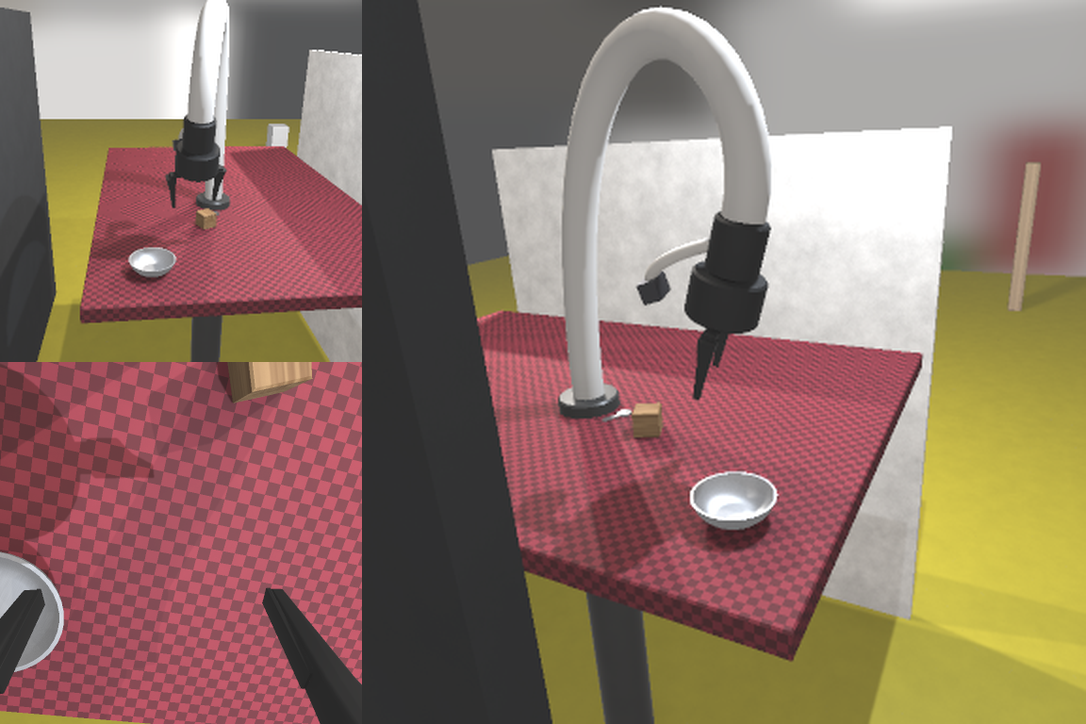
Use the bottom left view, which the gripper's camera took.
How far back from the lens is the spot at pixel [107, 398]? (Unit: inches)
7.1 inches
In this photo, does the spot at pixel [145, 469] lie less than 10 inches from the point the shot was taken from?
yes
Tell me: the spot at pixel [26, 418] or the spot at pixel [225, 616], which is nearer the camera?
the spot at pixel [26, 418]
20 inches — is the spot at pixel [272, 696] closer than that to the camera?
yes
Is the gap between the camera and the spot at pixel [173, 403] smaller than 9 inches?
yes
Compute the depth of the spot at pixel [274, 456] in camera coordinates. (Unit: inches)
8.2 inches
So how far is the spot at pixel [145, 469] from the spot at pixel [26, 418]? (Unit: inches)
3.2 inches
